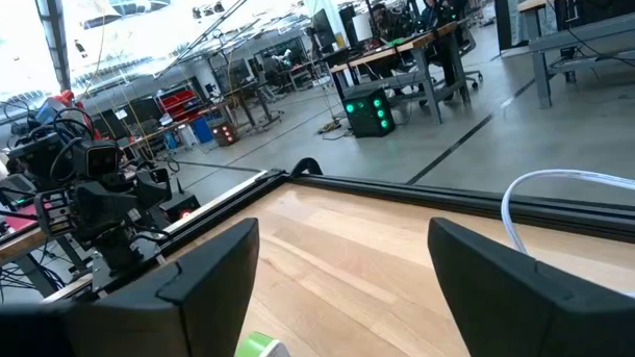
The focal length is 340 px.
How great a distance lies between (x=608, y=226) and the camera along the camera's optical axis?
30.3cm

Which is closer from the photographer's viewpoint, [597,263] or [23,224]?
[597,263]

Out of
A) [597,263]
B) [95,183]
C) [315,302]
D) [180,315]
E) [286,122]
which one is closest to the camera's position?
[180,315]

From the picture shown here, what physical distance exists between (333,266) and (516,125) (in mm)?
2851

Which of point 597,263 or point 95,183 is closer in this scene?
point 597,263

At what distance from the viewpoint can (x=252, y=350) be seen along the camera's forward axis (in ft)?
0.99

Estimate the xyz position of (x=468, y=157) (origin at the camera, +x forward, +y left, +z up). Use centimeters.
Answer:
(254.1, -114.1, 15.7)

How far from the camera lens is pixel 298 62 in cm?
555.6

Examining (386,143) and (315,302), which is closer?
(315,302)

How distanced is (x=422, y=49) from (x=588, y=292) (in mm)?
3547

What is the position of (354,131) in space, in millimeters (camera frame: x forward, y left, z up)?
(4071, -444, 564)

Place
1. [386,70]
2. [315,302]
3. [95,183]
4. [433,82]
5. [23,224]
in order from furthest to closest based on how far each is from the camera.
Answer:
[386,70], [433,82], [23,224], [95,183], [315,302]

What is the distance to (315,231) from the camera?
52.5 cm

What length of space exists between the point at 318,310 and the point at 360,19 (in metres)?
3.85

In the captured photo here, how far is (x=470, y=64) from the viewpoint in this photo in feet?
16.71

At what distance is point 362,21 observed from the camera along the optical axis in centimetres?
369.4

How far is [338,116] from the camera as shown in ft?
16.60

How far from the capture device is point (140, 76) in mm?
4833

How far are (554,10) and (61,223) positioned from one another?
3.25 meters

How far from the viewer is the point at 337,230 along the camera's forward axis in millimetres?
502

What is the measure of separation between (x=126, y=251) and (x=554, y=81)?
3.90 m

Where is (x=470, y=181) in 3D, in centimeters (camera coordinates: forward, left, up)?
(222.2, -100.4, -2.1)

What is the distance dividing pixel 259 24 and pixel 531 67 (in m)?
3.82
